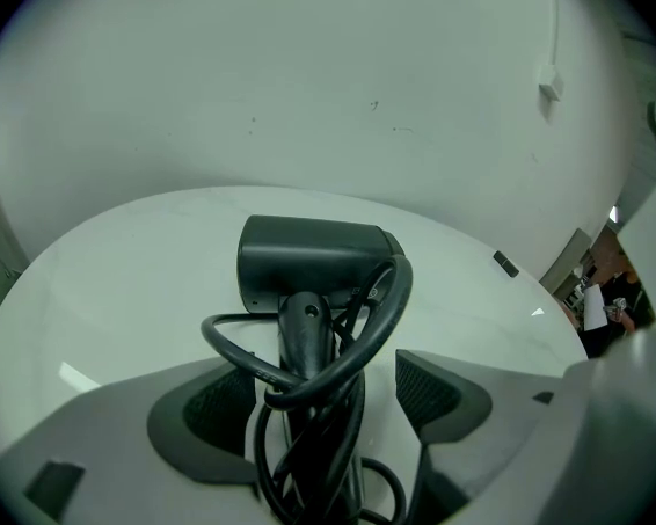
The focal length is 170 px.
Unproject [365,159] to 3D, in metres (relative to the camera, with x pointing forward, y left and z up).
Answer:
(0.367, -0.086, 0.239)

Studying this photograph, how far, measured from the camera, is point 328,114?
30.3 centimetres

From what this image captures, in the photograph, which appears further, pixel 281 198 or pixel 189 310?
pixel 281 198

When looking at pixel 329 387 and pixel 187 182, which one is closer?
pixel 329 387

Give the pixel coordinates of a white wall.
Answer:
(308, 78)

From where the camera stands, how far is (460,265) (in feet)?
0.945

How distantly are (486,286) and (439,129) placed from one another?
367 millimetres

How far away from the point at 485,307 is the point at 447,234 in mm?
219

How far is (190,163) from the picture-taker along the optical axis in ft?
1.096

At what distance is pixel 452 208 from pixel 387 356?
49.6cm

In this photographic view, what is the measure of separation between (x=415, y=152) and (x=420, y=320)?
386 millimetres

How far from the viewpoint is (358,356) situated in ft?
0.204

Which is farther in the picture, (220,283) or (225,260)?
(225,260)

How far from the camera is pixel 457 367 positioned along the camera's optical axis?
61mm

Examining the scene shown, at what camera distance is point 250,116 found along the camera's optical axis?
0.292 meters

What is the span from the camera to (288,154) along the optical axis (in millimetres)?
353

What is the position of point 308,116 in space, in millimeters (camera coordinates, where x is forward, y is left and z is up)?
(304, 41, 304)

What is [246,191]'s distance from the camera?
1.131 feet
